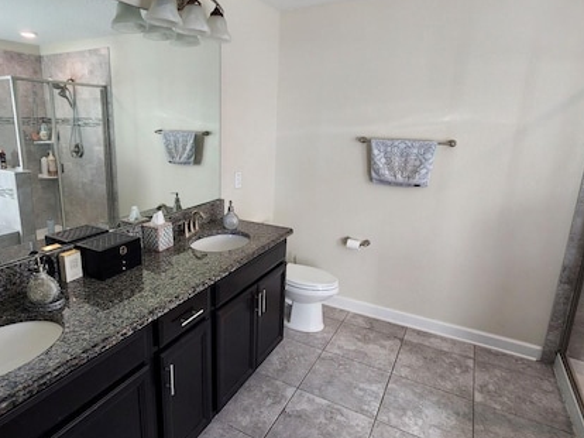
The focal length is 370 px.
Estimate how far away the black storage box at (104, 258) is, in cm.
161.9
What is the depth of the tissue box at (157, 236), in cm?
196.6
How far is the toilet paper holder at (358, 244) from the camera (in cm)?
287.6
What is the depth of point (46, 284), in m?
1.319
